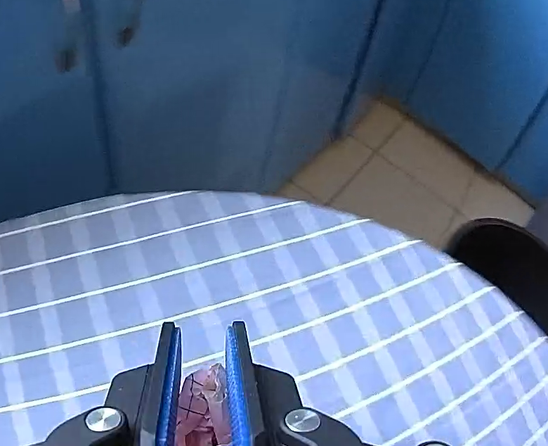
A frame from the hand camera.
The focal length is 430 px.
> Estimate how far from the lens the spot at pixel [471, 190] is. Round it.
128cm
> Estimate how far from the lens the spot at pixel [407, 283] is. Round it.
26cm
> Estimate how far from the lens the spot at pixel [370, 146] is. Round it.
128cm
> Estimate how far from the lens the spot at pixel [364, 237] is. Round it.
27cm
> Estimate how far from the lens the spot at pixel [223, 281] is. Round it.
23cm
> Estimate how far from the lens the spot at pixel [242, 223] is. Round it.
26cm
